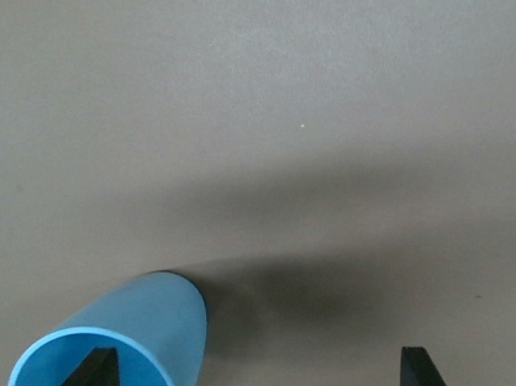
What's the along-axis gap between the gripper tips and the small tapered matte grey-blue cup? 59 millimeters
quick check: the small tapered matte grey-blue cup left or right of the tool tip left
